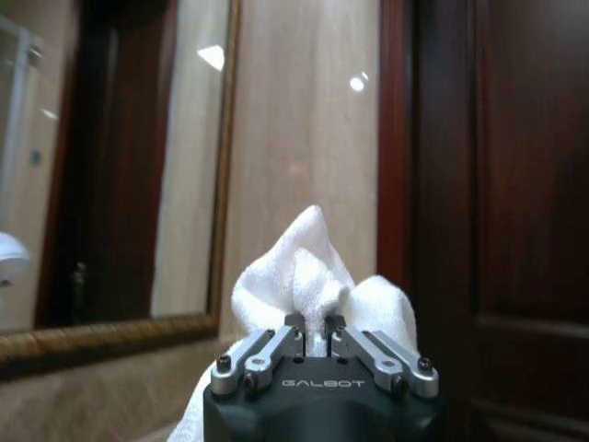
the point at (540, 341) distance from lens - 59.6 centimetres
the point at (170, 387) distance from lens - 62.6 centimetres
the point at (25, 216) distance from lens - 137.0 centimetres
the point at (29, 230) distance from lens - 133.8 centimetres
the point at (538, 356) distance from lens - 59.4 centimetres
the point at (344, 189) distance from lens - 72.6 centimetres
